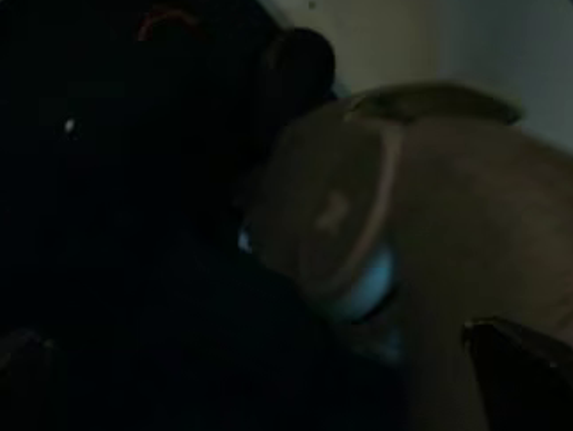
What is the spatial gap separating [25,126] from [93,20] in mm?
88

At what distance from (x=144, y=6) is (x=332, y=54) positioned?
0.493 ft

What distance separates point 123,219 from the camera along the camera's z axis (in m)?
0.507

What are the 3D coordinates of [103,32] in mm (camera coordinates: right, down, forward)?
(-127, -127, 495)

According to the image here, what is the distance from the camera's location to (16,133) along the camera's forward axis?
46.9cm

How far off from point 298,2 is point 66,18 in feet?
0.620

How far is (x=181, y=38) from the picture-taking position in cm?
52.3

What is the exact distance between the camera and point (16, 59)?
46.8cm

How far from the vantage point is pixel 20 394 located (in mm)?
92

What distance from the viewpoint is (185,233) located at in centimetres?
53.0

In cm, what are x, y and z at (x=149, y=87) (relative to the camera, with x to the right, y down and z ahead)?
(-9.8, -9.1, 51.3)

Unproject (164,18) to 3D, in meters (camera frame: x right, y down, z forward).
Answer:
(-0.088, -0.141, 0.515)

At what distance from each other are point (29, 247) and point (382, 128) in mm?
291

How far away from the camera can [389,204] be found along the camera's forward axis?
10.18 inches

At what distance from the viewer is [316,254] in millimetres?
300

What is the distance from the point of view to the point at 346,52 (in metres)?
0.604
